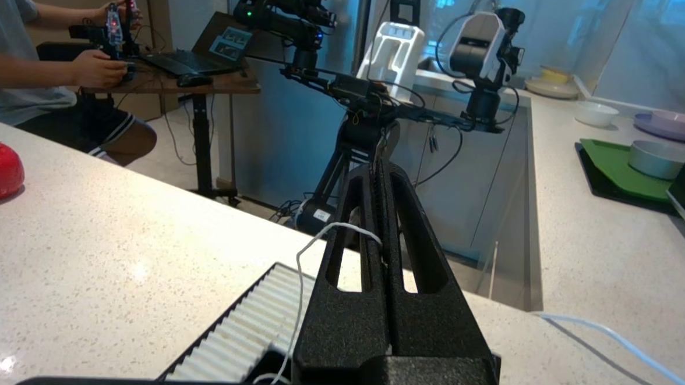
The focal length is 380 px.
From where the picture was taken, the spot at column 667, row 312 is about 0.431 m away.
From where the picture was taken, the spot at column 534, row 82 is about 1.412 m away.
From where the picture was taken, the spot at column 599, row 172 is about 0.751 m away.
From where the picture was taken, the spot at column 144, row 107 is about 2.694 m away.
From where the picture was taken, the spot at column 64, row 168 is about 0.576 m away.
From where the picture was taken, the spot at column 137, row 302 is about 0.369 m away.
